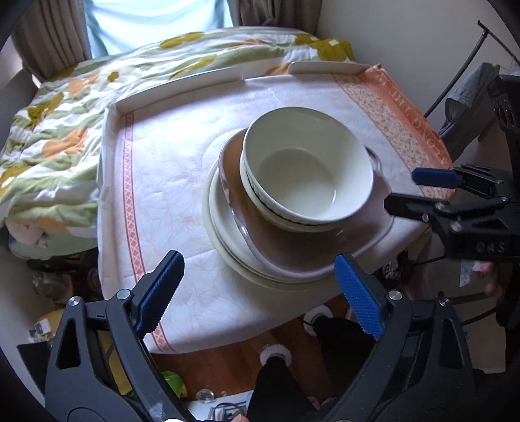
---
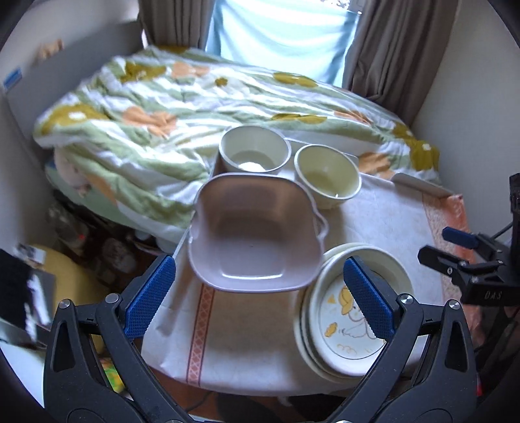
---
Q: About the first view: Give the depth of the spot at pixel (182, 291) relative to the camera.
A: Approximately 0.197 m
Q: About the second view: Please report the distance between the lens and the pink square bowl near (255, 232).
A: Approximately 0.283 m
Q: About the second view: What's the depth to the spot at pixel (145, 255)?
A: Approximately 0.898 m
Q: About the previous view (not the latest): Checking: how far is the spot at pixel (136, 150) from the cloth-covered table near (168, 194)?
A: Approximately 0.116 m
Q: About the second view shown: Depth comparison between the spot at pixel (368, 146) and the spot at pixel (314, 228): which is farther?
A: The spot at pixel (368, 146)
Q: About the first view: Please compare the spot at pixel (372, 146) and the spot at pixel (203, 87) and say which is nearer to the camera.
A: The spot at pixel (372, 146)
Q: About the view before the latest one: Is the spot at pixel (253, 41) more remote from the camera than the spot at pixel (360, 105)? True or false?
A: True
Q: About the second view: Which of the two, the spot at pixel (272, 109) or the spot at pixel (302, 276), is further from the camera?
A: The spot at pixel (272, 109)
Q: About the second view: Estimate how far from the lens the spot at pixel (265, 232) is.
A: Approximately 0.285 m
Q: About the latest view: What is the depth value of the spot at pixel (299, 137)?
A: Approximately 0.660 m
